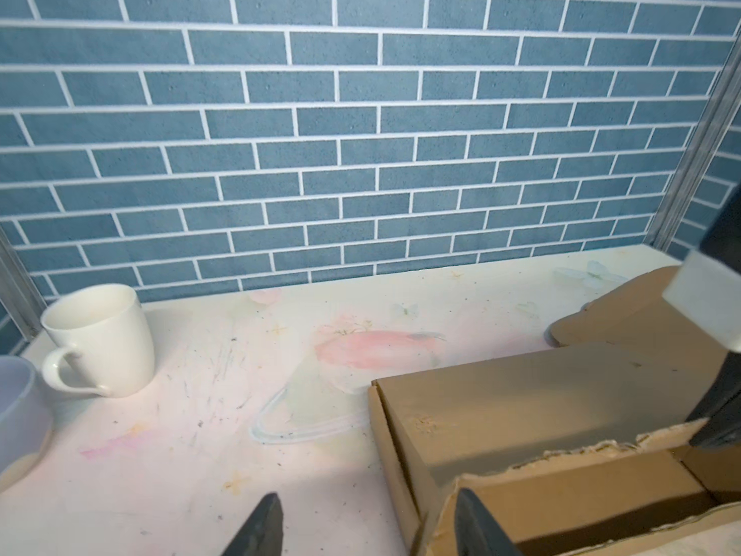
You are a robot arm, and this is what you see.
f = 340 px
[request] If the frame stays fixed, which way must the picture move to put the cream mug in the centre, right or left?
[reply] right
[request] Turned upside down, would this picture show the cream mug on the gripper's right?
[reply] yes
[request] Suppose the lens faces north horizontally: is the box at (549, 407) more to the west or east of the image centre?
[reply] east
